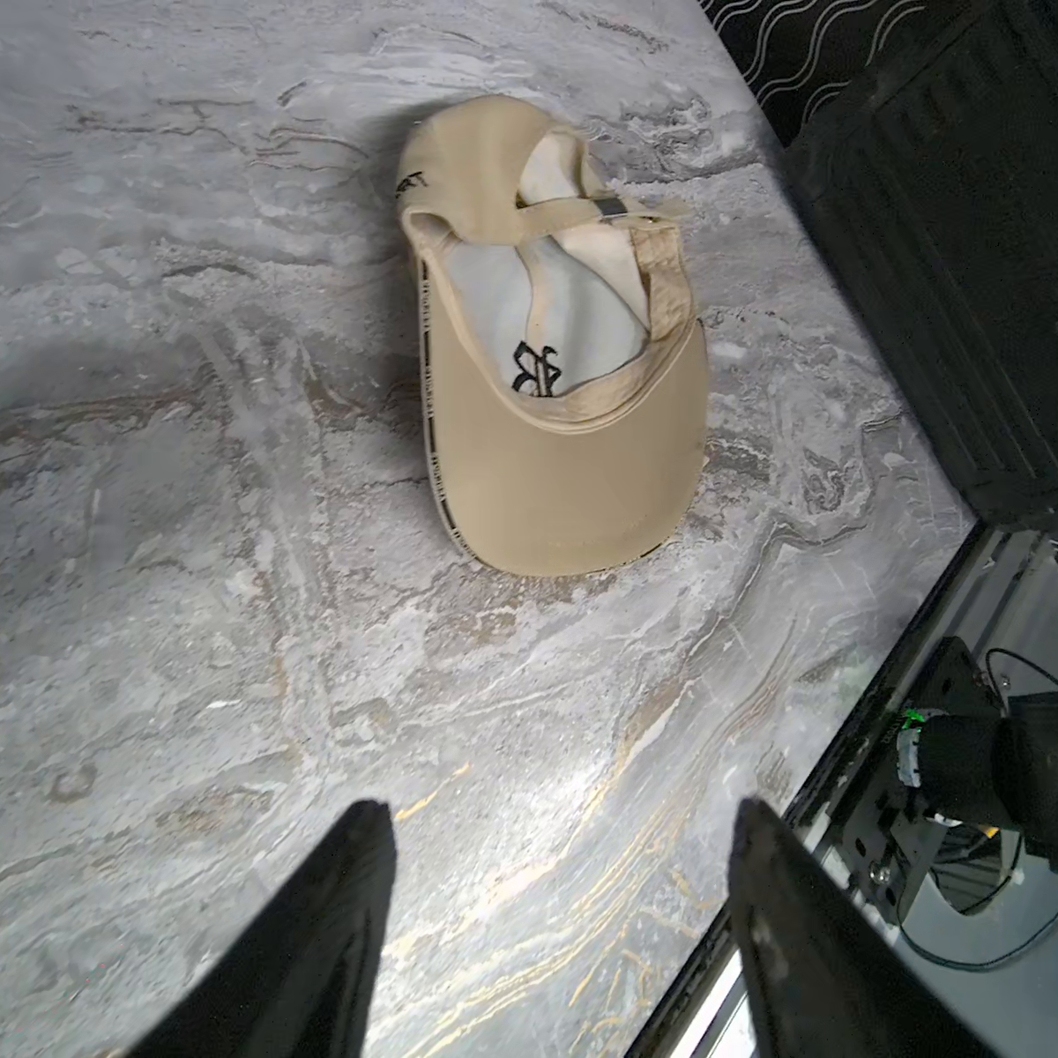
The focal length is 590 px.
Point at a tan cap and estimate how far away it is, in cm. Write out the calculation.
Position in the image: (567, 479)
Edges: (532, 106), (586, 572)
Apparent size = sqrt((586 - 532)^2 + (572 - 106)^2) = 469 px
Real size ≈ 25.5 cm
Depth = focal length * real size / apparent size = 590 * 25.5 / 469 = 32.1 cm
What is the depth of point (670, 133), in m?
0.469
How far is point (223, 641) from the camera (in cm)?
25.3
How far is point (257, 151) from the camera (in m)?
0.311
